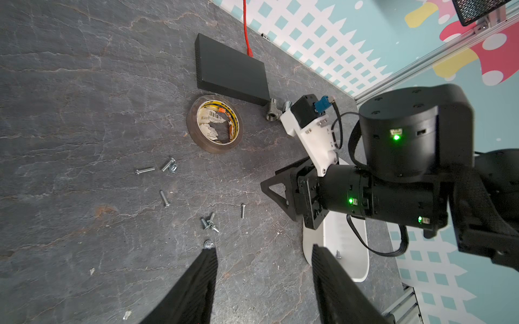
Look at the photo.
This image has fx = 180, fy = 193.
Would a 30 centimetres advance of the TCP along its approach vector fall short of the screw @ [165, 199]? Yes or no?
no

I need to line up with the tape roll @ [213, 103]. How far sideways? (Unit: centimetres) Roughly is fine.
9 centimetres left

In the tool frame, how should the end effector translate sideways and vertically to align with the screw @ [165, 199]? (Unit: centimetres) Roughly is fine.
13 centimetres left, 7 centimetres down

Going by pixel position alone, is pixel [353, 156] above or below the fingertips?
above

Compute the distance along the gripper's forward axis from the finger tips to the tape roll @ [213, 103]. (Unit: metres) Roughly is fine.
0.27 metres

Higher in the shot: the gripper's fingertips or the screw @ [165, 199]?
the screw @ [165, 199]

